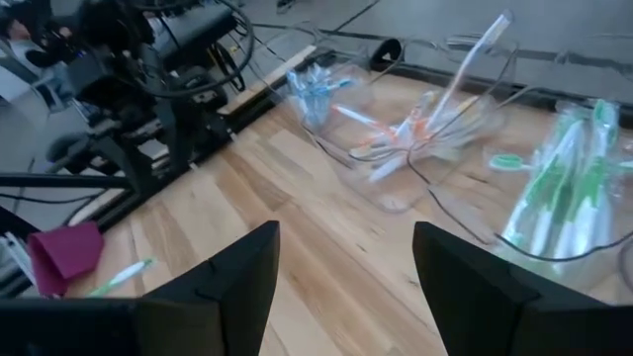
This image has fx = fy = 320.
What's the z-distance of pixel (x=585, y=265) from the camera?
It's 25.8 cm away.
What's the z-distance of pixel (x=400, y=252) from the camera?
It's 36.8 cm away.
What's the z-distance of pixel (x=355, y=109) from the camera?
It's 61.0 cm away.
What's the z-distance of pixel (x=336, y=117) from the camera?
It's 60.5 cm away.
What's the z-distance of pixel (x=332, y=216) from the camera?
It's 44.7 cm away.
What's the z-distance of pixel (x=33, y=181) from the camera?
It's 55.0 cm away.
